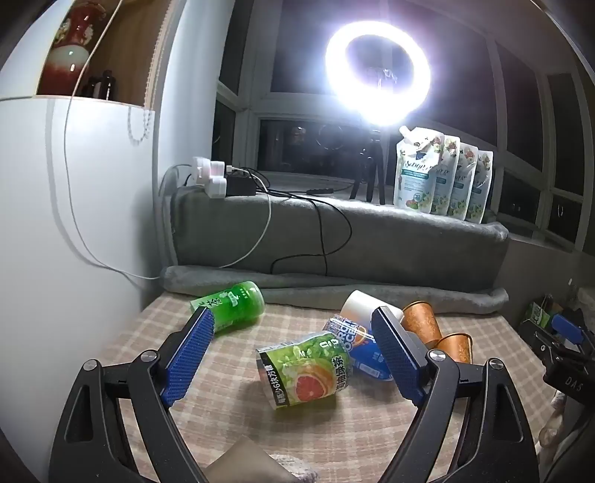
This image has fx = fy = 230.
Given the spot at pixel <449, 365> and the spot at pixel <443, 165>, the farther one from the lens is the spot at pixel <443, 165>.
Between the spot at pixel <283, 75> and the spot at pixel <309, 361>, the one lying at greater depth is the spot at pixel <283, 75>.
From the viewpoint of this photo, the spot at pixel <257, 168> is one hundred eighteen centimetres away.
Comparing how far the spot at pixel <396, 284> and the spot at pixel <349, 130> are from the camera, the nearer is the spot at pixel <396, 284>.
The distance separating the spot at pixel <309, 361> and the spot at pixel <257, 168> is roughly one hundred twelve centimetres.
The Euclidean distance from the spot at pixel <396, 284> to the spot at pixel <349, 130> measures ninety-four centimetres.
